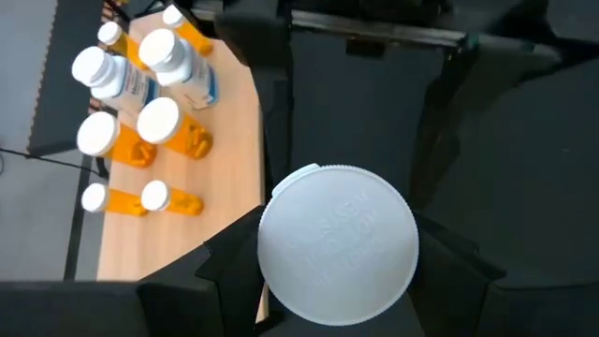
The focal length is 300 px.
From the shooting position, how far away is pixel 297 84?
0.376 metres

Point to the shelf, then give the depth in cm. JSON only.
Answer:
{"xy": [225, 140], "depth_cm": 33.0}

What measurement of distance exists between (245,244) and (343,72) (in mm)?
324

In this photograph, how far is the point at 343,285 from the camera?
8.2cm

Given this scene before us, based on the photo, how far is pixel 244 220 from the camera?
9.1cm

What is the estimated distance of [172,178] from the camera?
1.098 ft

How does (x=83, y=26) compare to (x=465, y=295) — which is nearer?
(x=465, y=295)

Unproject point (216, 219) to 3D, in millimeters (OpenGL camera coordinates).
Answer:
(-87, -49, -307)

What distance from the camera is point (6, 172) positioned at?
69.37 inches

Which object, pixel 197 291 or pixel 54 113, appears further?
pixel 54 113

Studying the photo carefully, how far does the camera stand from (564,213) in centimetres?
26.6

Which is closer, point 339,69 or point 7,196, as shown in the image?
point 339,69

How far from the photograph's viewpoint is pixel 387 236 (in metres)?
0.081

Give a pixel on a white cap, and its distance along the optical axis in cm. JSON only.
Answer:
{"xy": [338, 244], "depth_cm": 8.2}

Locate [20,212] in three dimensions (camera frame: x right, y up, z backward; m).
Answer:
(-1.552, -0.223, -1.652)

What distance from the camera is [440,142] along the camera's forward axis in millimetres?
131

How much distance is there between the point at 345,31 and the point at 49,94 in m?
2.299

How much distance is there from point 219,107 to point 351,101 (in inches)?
5.94

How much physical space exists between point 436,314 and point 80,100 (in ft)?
6.965
